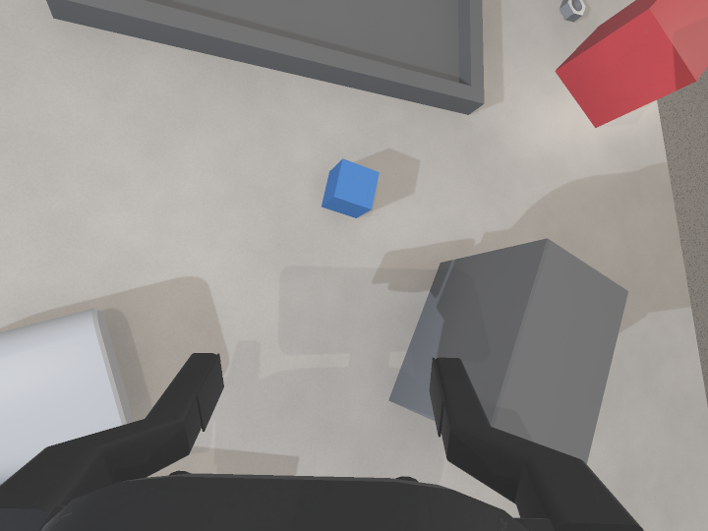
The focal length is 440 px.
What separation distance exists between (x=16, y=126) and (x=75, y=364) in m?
0.09

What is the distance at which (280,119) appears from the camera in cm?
19.8

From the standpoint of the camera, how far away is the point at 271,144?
7.67 inches

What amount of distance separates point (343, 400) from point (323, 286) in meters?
0.05

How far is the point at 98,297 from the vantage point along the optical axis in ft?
0.54

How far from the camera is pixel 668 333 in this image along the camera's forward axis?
0.28 meters

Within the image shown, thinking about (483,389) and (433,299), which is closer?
(483,389)

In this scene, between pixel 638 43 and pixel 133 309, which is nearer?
pixel 133 309

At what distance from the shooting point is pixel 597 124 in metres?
0.27

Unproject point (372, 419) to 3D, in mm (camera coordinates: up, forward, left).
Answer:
(-68, 197, -8)

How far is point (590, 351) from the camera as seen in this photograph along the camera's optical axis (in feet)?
0.51

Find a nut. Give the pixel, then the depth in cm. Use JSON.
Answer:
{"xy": [572, 9], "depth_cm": 26.9}

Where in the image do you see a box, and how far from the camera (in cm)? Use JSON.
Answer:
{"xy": [521, 341], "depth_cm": 14.5}

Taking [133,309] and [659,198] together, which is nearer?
[133,309]

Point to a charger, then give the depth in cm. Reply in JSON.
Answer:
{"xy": [57, 385], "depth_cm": 13.7}

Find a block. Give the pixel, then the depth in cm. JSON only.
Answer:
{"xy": [350, 189], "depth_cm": 18.7}

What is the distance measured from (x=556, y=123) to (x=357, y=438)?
0.21m

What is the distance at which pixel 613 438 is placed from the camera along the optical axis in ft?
0.82

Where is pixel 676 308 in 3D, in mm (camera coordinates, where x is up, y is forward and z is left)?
(-27, 282, -205)

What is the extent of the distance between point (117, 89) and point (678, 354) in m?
0.34

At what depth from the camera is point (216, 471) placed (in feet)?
0.56
